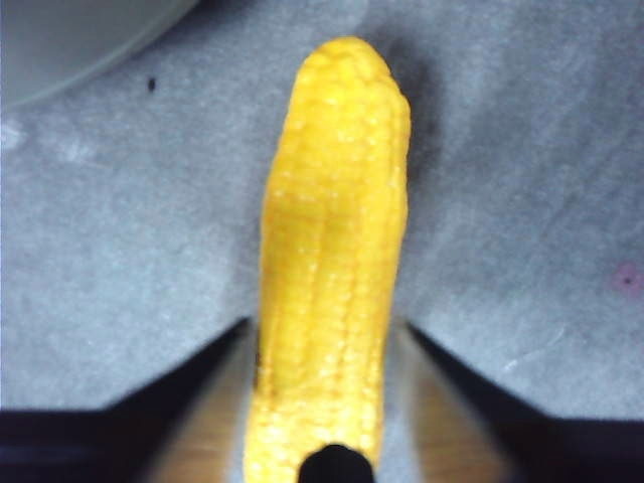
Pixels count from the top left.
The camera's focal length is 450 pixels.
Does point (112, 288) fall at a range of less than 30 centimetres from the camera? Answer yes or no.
Yes
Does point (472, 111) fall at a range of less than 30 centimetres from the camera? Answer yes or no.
Yes
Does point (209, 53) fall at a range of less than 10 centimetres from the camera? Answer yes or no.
No
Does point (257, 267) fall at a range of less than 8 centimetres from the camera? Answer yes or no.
No
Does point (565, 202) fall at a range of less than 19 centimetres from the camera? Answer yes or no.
Yes
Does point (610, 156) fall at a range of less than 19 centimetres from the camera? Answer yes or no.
Yes
